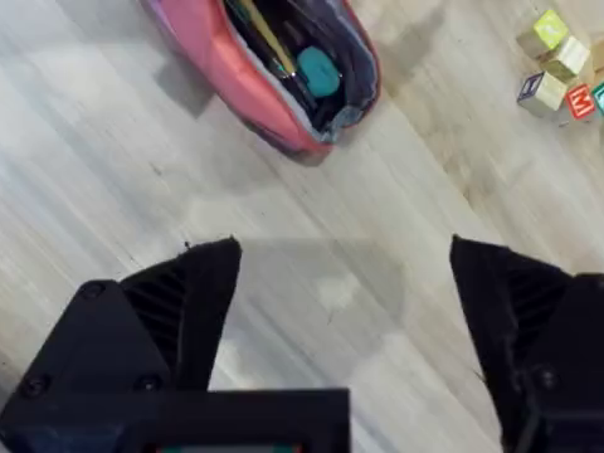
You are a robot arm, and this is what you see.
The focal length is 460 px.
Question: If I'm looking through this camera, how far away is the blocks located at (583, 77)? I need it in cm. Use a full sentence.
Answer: Looking through the camera, the blocks located at (583, 77) are about 46.9 centimeters away.

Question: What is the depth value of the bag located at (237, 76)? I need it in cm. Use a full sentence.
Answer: From where the picture was taken, the bag located at (237, 76) is about 33.6 centimeters away.

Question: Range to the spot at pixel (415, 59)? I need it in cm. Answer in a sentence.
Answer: The distance from the camera to the spot at pixel (415, 59) comes out to 44.1 centimeters.

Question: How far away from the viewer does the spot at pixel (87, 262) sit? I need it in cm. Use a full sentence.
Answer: The distance between the lens and the spot at pixel (87, 262) is 39.7 centimeters.

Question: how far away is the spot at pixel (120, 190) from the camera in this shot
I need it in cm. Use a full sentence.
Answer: Relative to the camera, the spot at pixel (120, 190) sits at a depth of 40.0 centimeters.

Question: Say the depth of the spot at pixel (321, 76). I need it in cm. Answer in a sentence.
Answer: The distance from the camera to the spot at pixel (321, 76) comes out to 38.9 centimeters.

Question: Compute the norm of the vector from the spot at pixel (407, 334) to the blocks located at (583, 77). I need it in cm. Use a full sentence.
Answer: The estimated distance from the blocks located at (583, 77) to the spot at pixel (407, 334) is 33.4 centimeters.

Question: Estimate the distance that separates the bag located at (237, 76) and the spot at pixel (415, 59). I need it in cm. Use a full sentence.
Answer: The distance from the bag located at (237, 76) to the spot at pixel (415, 59) is 19.8 centimeters.

